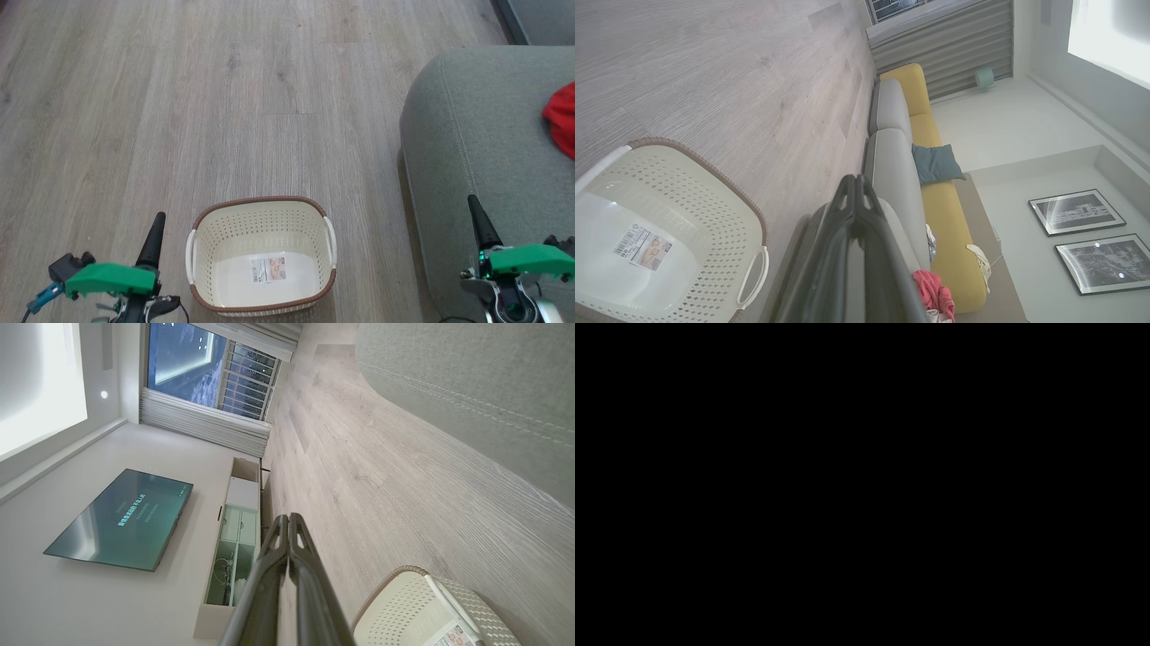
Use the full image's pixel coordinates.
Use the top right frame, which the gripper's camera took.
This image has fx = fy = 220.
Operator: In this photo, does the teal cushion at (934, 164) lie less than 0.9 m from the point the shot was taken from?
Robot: no
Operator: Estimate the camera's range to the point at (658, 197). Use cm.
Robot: 39.0 cm
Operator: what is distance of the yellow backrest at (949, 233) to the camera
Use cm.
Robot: 164.4 cm
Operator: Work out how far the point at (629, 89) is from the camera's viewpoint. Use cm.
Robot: 39.8 cm
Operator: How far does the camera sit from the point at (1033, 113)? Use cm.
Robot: 270.5 cm
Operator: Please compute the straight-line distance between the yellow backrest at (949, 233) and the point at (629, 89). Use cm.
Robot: 178.4 cm
